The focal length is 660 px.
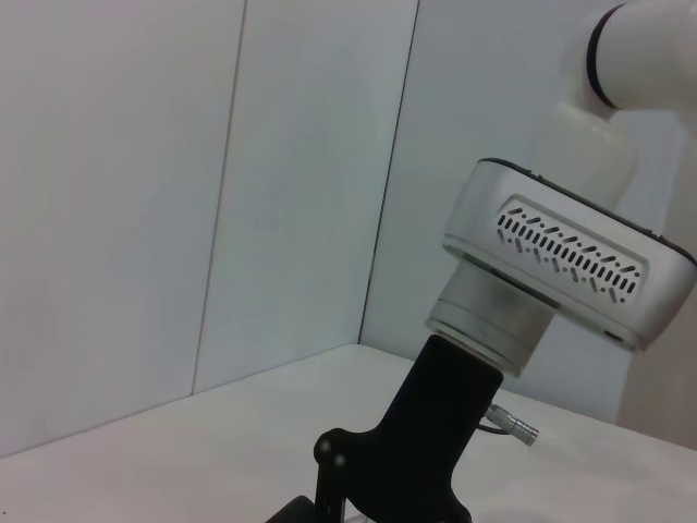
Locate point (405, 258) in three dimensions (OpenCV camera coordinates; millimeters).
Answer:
(99, -9, 1017)

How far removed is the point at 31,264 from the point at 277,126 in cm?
32.0

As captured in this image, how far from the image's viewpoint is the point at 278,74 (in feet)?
2.31

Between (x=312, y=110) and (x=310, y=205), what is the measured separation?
11.6cm

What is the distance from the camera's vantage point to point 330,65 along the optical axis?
2.614 feet

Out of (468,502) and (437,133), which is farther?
(437,133)

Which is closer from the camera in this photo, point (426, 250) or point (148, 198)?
point (148, 198)

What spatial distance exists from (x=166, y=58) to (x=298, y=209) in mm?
281

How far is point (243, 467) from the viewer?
586 millimetres

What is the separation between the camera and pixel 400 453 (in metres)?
0.34

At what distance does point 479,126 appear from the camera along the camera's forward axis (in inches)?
37.90

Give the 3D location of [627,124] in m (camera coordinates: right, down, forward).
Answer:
(0.384, -0.188, 0.898)

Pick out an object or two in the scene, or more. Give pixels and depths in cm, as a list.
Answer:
- white table [218,457]: 59.7 cm

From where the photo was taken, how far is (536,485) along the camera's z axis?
67.1cm

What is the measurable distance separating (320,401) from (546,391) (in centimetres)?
36.4

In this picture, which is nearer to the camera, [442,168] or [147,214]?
[147,214]

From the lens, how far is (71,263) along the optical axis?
0.52 m

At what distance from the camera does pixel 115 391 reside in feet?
1.95
